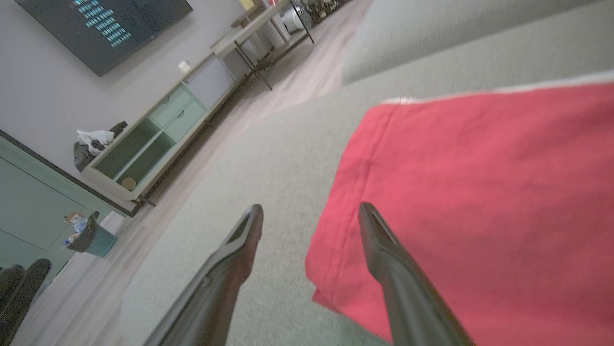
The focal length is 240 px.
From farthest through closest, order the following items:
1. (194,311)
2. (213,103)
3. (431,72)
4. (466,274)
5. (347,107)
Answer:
(213,103)
(347,107)
(431,72)
(466,274)
(194,311)

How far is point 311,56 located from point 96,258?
2423 millimetres

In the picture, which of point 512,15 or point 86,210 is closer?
point 512,15

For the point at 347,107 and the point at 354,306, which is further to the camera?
the point at 347,107

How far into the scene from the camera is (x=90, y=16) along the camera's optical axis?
169.9 cm

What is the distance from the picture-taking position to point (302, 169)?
273mm

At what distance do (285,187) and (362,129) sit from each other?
14.4 cm

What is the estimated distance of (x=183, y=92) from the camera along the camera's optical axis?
2.016 m

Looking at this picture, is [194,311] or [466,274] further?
[466,274]

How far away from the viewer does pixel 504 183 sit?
0.295 feet

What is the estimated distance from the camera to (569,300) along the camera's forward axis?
0.068 m

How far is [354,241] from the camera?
0.114 meters

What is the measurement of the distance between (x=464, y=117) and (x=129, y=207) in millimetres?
2410

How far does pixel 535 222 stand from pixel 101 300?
1.821 metres

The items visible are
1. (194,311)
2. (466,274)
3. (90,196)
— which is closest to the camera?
(194,311)

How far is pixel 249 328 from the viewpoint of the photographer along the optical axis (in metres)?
0.191

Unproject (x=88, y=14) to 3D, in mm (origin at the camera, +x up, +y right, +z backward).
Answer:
(1354, -1666, -1686)

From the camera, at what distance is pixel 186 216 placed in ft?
1.361

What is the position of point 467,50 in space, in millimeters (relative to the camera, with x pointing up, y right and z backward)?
(157, 177, -254)

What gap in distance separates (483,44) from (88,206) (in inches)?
104.81

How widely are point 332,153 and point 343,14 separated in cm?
279.0

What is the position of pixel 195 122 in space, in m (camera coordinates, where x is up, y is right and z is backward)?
(0.626, -0.998, -2.101)

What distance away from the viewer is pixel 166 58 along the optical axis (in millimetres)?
2198
